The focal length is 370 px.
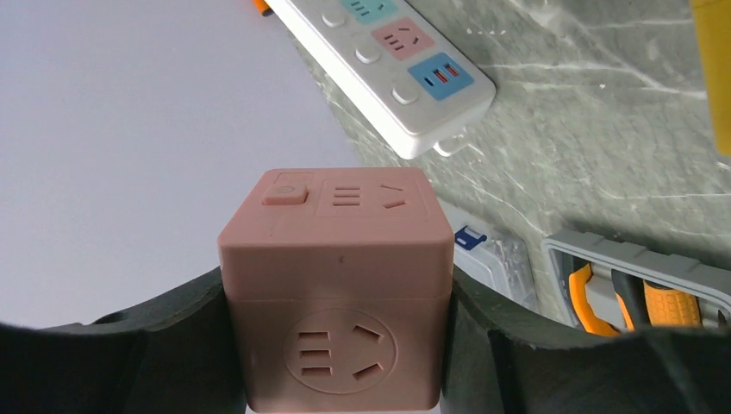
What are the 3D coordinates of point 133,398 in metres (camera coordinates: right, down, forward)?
(-0.039, 0.032, 0.062)

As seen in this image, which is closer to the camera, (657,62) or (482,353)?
(482,353)

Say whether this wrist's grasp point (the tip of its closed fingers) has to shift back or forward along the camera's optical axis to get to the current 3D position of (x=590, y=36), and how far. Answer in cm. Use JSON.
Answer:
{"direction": "forward", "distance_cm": 3.0}

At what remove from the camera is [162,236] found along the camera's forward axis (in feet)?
1.785

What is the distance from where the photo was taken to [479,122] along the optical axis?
29.2cm

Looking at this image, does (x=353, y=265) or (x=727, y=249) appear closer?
(x=353, y=265)

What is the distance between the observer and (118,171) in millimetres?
516

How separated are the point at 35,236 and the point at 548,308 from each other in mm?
636

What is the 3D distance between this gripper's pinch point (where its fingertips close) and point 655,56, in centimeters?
15.7

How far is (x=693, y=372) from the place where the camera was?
0.108 ft

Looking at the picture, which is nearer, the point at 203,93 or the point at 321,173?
the point at 321,173

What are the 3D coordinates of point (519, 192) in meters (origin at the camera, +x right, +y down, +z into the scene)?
(0.125, -0.013, 0.299)

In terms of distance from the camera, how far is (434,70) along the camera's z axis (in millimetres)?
252

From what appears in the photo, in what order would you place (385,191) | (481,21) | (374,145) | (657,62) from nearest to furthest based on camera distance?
1. (385,191)
2. (657,62)
3. (481,21)
4. (374,145)

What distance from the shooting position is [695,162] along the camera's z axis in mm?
170

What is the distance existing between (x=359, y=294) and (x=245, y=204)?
1.71 inches

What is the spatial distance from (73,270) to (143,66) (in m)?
0.299

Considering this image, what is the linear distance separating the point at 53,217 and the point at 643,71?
642mm

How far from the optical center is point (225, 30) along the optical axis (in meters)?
0.543

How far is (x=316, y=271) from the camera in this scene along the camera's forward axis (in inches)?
3.59

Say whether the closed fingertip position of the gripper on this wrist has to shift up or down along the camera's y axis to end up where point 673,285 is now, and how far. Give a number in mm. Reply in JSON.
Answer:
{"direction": "down", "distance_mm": 22}

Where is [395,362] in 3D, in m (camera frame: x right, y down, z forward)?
(0.009, 0.043, 0.103)

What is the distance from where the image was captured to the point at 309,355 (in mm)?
102

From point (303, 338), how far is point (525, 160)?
0.228 metres

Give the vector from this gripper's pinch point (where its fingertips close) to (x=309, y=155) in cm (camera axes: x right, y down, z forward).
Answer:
(-8.4, -10.5, 45.7)

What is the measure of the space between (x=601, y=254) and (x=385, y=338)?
7.28 inches

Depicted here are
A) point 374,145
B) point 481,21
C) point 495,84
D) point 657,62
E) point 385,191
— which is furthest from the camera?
point 374,145
